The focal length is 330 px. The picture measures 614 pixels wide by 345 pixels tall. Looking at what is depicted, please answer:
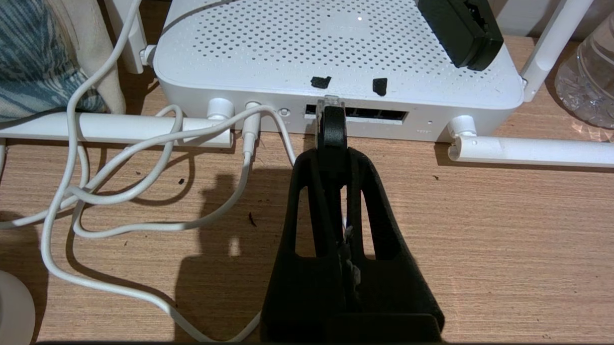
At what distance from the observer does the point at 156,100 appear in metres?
0.196

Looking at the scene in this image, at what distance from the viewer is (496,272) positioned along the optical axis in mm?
162

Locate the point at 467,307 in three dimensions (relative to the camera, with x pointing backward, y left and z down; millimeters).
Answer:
(-152, -74, 63)

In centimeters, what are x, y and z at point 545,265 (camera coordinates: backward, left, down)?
(-16.6, -12.1, 4.7)

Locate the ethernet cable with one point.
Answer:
(330, 124)

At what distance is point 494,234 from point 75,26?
22.4cm

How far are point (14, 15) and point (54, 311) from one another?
120mm

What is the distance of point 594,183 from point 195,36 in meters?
0.243

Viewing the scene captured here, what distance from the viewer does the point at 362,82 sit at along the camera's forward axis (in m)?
0.168

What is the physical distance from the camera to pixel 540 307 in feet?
0.510

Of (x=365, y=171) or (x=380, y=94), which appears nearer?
(x=365, y=171)

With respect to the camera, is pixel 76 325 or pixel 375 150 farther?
pixel 375 150

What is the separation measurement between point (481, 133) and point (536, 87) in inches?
1.87

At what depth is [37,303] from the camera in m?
0.136

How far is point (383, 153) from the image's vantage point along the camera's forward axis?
0.191 m

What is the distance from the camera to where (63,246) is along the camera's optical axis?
0.148 meters

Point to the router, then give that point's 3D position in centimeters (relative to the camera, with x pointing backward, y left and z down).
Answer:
(333, 44), at (-17.9, -1.5, -7.0)

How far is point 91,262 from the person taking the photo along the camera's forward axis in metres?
0.146
